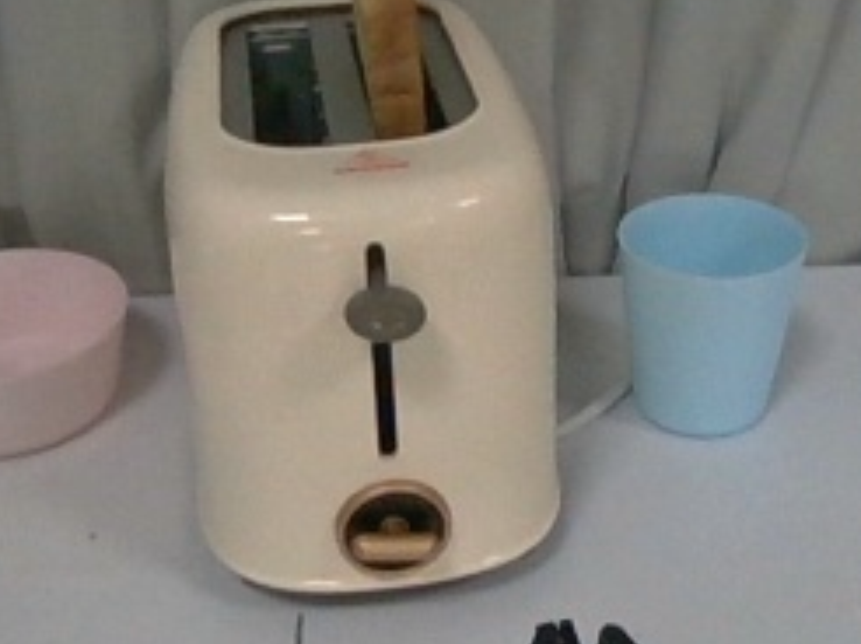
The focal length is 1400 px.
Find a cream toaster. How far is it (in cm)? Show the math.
Position in the image: (365, 285)
Edge pixels: (179, 309), (556, 272)
Size in the image = sqrt((556 - 179)^2 + (309 - 272)^2) = 379 px
Actual size ≈ 12.5 cm
Distance from the camera = focal length * actual size / size in the image = 1400 * 12.5 / 379 = 46.2 cm
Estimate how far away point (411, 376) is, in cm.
45.1
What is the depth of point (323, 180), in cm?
44.2
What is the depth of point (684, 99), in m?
0.639
